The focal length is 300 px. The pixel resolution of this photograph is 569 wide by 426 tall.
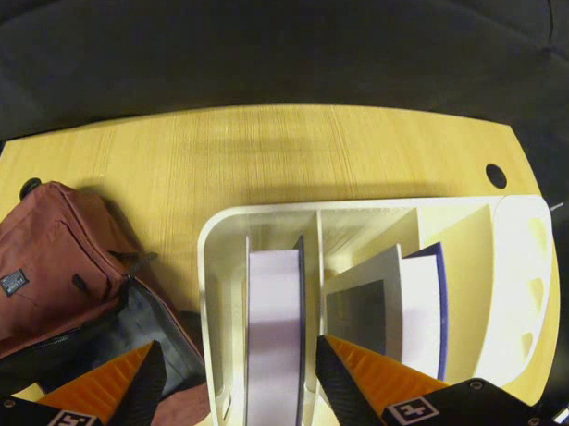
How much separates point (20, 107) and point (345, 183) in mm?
548

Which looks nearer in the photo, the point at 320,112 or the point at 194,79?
the point at 194,79

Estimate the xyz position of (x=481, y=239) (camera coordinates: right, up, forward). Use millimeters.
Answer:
(195, -26, 244)

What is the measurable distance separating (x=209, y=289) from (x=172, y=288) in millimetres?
181

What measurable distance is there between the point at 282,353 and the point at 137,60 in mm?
381

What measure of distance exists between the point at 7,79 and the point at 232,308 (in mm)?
488

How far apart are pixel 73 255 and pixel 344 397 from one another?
31.0 centimetres

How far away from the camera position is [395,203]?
0.224m

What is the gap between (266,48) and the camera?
0.310 metres

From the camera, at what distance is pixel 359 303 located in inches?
8.07

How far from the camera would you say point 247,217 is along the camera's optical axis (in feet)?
0.719

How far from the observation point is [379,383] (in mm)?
95

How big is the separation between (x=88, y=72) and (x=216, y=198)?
27.8 centimetres

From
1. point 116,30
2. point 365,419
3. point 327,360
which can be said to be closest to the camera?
point 365,419

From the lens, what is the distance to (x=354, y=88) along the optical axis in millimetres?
422

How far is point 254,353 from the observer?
141mm

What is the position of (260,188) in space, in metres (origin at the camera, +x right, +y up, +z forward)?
(-0.034, 0.041, 0.431)

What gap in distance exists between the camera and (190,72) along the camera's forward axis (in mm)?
347

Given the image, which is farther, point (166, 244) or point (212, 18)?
point (166, 244)

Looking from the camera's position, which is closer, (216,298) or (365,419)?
(365,419)

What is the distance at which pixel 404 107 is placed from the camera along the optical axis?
49.3 cm

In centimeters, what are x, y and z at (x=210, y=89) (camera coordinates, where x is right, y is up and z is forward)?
(-10.3, 21.2, 40.2)

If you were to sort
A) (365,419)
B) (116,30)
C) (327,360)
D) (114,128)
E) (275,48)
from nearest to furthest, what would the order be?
(365,419) → (327,360) → (116,30) → (275,48) → (114,128)
